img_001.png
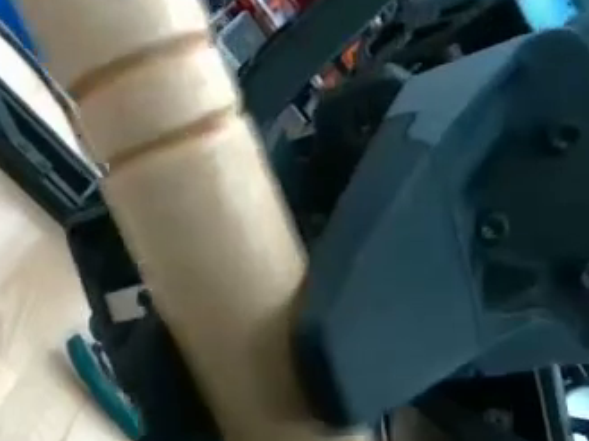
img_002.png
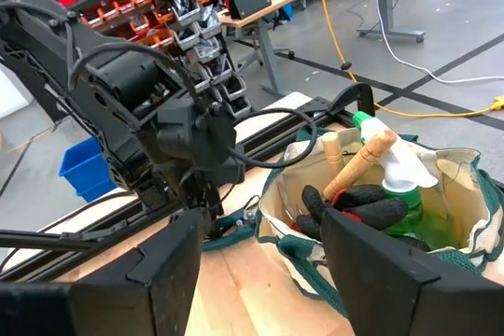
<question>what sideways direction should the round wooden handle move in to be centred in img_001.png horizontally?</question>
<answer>right</answer>
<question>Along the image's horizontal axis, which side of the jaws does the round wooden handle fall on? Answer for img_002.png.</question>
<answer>right</answer>
